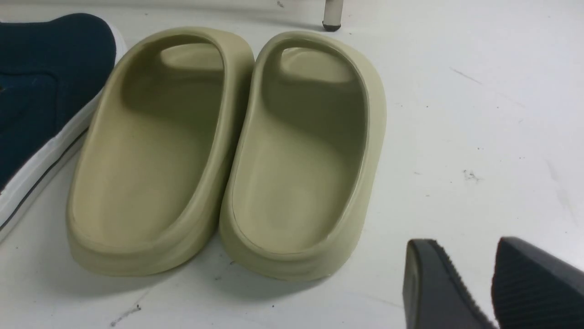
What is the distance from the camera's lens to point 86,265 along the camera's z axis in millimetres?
232

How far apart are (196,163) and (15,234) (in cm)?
11.9

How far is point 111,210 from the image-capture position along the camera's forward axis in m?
0.25

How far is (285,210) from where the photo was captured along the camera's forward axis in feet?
0.83

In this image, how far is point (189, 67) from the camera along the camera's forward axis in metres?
0.33

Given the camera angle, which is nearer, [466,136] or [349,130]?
[349,130]

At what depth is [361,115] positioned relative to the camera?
28.5 centimetres

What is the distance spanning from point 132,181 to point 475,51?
374 millimetres

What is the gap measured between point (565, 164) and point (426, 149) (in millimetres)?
106

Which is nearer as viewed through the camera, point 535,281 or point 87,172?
point 535,281

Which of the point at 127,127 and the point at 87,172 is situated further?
the point at 127,127

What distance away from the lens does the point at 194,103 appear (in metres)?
0.32

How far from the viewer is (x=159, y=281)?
0.24m

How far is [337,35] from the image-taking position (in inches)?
18.55

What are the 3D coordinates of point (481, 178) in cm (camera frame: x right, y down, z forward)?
(13.4, 0.5, 31.0)

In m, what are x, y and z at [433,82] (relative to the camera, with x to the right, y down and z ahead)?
(0.129, -0.086, 0.403)
